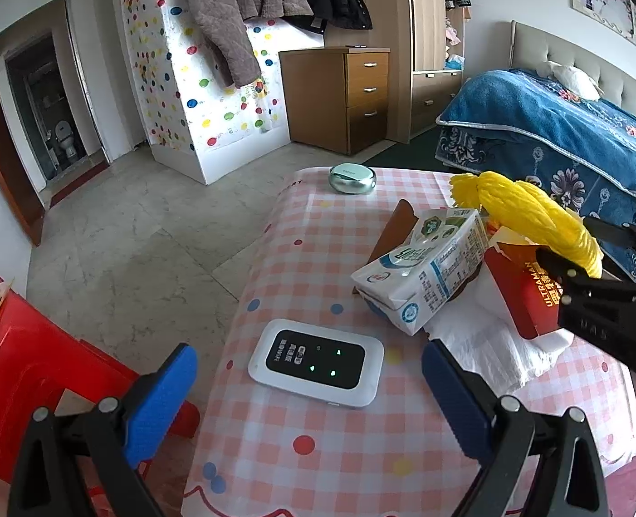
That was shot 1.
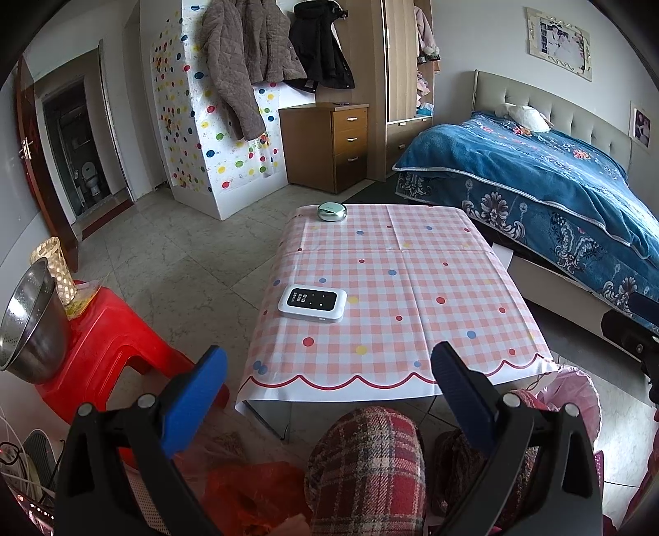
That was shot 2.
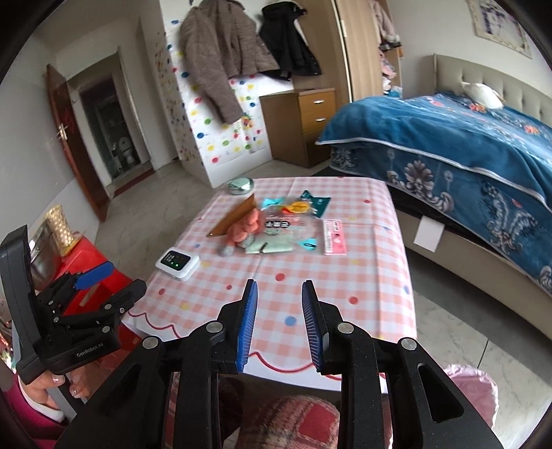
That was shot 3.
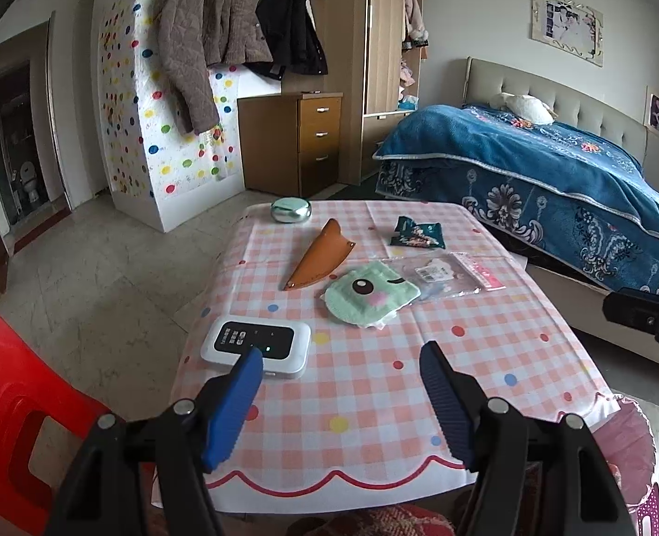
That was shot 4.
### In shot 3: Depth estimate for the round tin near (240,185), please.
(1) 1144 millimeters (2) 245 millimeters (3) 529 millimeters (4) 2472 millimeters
(3) 529 millimeters

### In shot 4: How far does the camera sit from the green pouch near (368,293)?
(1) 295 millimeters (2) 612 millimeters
(1) 295 millimeters

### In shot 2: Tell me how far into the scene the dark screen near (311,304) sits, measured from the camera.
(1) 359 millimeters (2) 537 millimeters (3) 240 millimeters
(1) 359 millimeters

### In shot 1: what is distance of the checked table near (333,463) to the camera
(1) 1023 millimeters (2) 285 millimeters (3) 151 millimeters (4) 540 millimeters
(3) 151 millimeters

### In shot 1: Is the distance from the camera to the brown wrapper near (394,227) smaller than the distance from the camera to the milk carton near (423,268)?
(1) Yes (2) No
(2) No

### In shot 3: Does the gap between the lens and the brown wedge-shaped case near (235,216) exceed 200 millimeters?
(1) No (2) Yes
(2) Yes

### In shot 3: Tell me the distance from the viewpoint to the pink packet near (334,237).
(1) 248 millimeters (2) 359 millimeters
(2) 359 millimeters

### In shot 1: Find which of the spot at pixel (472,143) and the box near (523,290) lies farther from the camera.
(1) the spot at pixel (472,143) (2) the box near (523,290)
(1) the spot at pixel (472,143)

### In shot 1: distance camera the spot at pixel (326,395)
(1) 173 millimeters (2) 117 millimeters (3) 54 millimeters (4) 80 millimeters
(1) 173 millimeters

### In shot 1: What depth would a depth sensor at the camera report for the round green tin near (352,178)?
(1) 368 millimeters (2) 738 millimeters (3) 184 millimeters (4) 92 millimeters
(1) 368 millimeters

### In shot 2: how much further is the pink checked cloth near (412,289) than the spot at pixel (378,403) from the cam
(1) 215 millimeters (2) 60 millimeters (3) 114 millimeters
(3) 114 millimeters

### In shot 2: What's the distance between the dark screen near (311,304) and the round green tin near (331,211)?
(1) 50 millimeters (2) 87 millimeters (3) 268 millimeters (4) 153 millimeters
(3) 268 millimeters

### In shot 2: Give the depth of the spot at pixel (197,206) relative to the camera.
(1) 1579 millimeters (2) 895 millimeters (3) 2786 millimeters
(1) 1579 millimeters

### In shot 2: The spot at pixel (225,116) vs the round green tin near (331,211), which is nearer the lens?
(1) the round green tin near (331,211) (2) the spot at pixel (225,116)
(1) the round green tin near (331,211)

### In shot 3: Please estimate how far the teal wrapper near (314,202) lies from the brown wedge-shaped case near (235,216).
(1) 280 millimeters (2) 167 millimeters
(2) 167 millimeters

